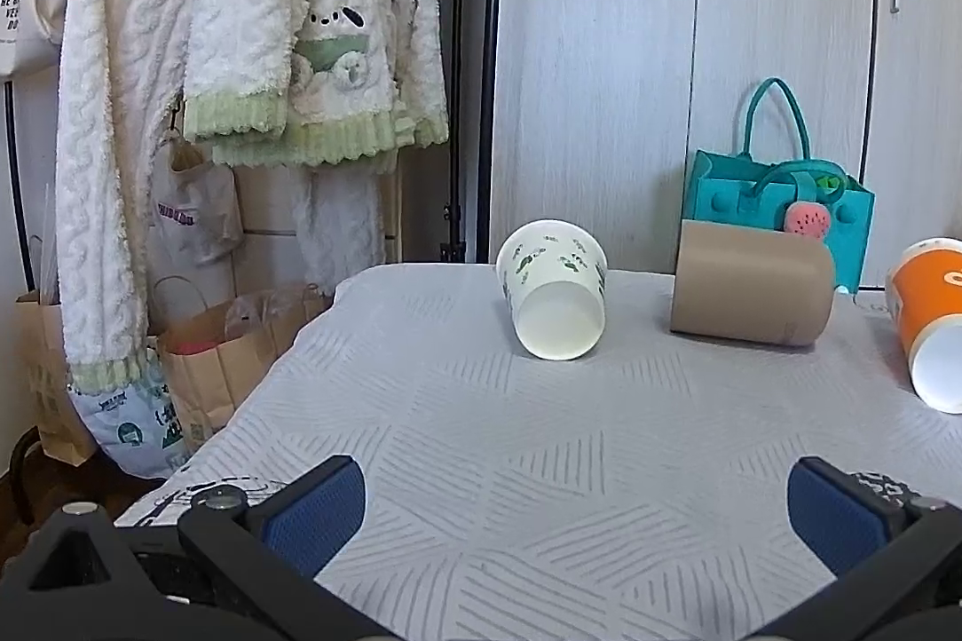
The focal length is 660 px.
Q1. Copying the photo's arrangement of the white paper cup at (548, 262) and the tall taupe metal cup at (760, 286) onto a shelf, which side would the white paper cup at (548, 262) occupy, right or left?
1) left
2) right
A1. 1

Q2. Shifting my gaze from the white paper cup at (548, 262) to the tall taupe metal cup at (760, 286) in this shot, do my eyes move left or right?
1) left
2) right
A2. 2

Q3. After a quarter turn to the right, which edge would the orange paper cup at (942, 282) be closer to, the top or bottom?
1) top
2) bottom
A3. 2

